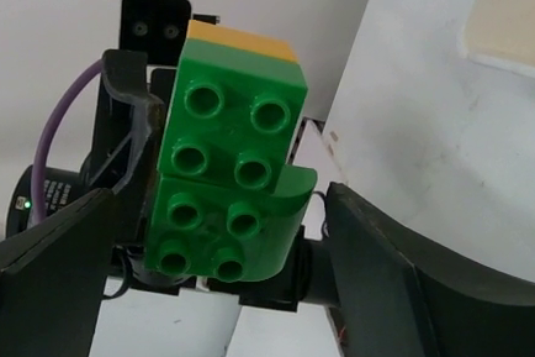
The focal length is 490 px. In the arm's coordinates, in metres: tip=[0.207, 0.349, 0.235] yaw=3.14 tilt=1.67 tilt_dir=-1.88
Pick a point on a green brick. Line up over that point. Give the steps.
Green brick: pixel (228, 234)
Going straight down, the gripper lands: right of the image
Error right in the image ≈ 0.004 m
Error up in the image ≈ -0.020 m
Image right, in the arm's axes = (cos(yaw), sin(yaw)) = (cos(3.14), sin(3.14)) = (-1.000, 0.002)
Image up, in the arm's axes = (-sin(yaw), cos(yaw)) = (-0.002, -1.000)
Move = error right × image right + error up × image up = 0.004 × (-1.000, 0.002) + (-0.020) × (-0.002, -1.000) = (-0.004, 0.020) m
Target = tip + move = (0.207, 0.349) + (-0.004, 0.020) = (0.203, 0.369) m
Distance to move = √((-0.004)² + 0.020²) = 0.02040 m
Lined up already (within 0.02 m)? 0.02040 ≥ 0.02, so no
